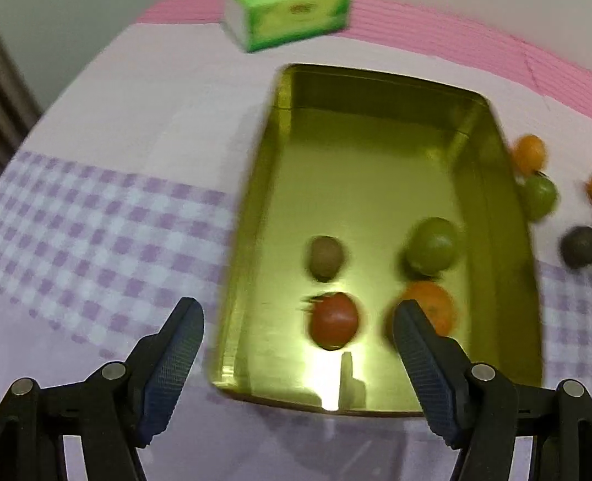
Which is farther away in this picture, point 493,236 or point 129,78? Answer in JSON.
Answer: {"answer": "point 129,78"}
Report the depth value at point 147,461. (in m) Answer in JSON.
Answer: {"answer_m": 0.157}
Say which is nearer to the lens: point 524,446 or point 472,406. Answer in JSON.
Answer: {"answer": "point 472,406"}
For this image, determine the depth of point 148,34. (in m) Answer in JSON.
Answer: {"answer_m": 0.352}
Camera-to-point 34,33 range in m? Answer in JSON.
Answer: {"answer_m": 0.541}
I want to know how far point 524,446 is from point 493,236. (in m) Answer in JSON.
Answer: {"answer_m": 0.155}
